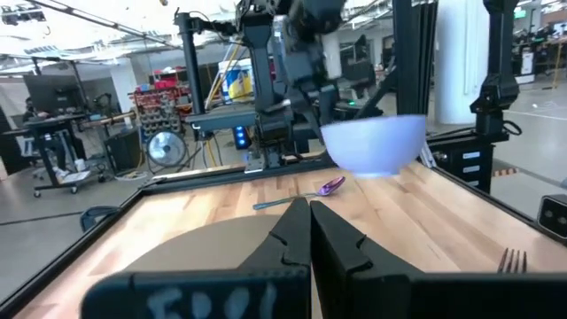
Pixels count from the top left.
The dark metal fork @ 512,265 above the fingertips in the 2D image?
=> No.
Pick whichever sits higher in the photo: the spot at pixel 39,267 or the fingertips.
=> In the photo, the fingertips appear higher than the spot at pixel 39,267.
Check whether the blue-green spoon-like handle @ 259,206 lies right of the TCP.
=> No
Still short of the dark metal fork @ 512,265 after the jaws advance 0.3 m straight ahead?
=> No
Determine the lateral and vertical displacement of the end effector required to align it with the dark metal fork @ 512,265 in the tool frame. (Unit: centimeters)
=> To line the gripper up with the dark metal fork @ 512,265 in its own frame, it should move 22.3 cm right and 14.5 cm down.
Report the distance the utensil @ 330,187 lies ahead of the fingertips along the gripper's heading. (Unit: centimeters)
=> Approximately 38.5 cm.
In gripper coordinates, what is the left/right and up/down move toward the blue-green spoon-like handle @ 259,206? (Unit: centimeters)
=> The gripper should go 6.0 cm left and 19.7 cm down.
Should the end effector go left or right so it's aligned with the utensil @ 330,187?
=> The utensil @ 330,187? right.
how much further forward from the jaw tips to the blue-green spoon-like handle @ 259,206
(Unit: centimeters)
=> 36.3 cm ahead.
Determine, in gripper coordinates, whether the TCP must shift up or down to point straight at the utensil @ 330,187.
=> For pointing at the utensil @ 330,187, the required vertical shift in the end effector's frame is down.
